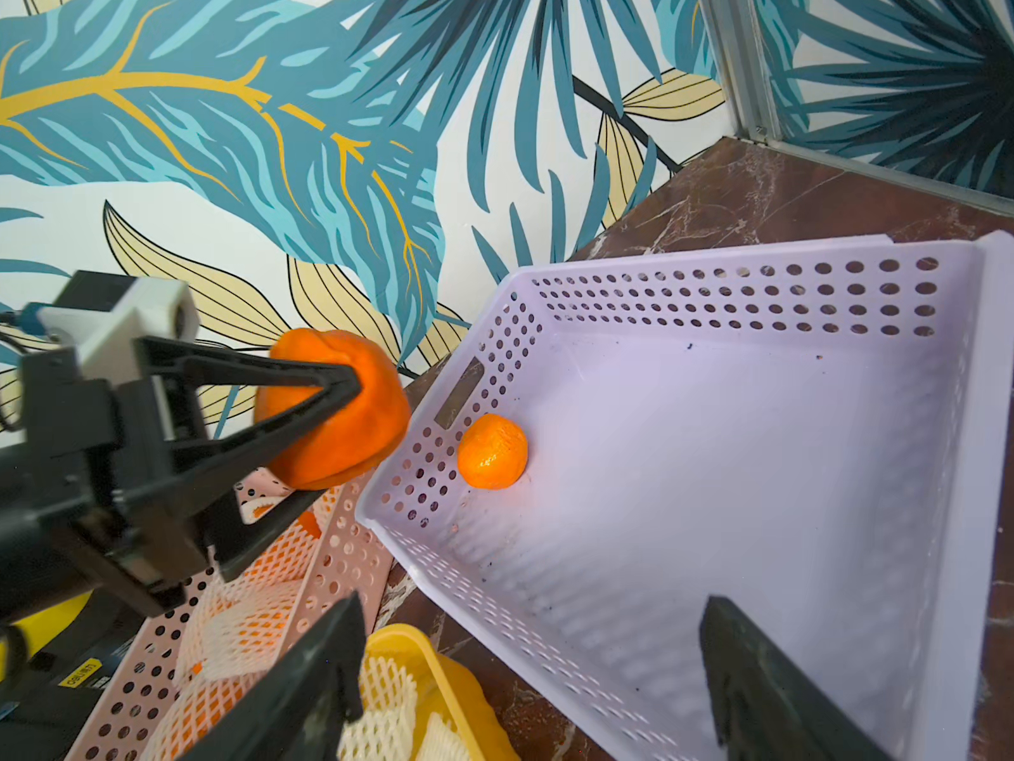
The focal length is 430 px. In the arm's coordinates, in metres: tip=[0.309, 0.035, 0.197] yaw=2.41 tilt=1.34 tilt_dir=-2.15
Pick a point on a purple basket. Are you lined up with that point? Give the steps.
Purple basket: pixel (720, 290)
Going straight down, the gripper lands at: (741, 753)
Error right in the picture ≈ 0.079 m, after correcting for the viewing angle (in raw pixels, the point is left of the landing spot)
Error up in the picture ≈ 0.224 m
Picture right, in the arm's axes = (cos(yaw), sin(yaw)) = (cos(2.41), sin(2.41)) = (-0.744, 0.668)
Picture up, in the arm's axes = (-sin(yaw), cos(yaw)) = (-0.668, -0.744)
Move = error right × picture right + error up × picture up = 0.079 × (-0.744, 0.668) + 0.224 × (-0.668, -0.744) = (-0.208, -0.114) m
Target = tip + move = (0.309, 0.035) + (-0.208, -0.114) = (0.101, -0.079) m
Distance to move = √((-0.208)² + (-0.114)²) = 0.237 m
Lined up (within 0.02 m)? 0.237 ≥ 0.02, so no
